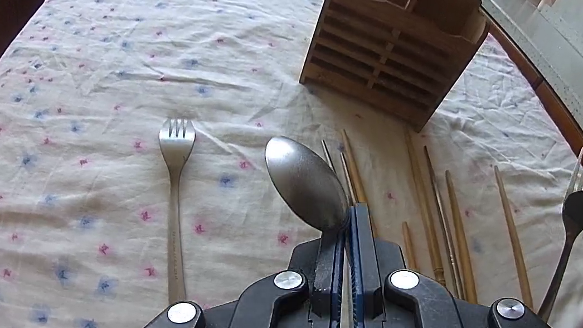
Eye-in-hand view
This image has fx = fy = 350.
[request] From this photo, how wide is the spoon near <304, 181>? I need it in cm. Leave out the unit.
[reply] 1.8
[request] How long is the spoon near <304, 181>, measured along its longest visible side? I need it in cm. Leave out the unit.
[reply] 3.7
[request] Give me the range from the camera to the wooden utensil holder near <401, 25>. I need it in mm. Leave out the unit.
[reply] 290
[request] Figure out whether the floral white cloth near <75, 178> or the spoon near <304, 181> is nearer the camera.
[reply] spoon
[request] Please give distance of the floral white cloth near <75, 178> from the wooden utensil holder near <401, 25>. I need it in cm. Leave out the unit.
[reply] 29.0
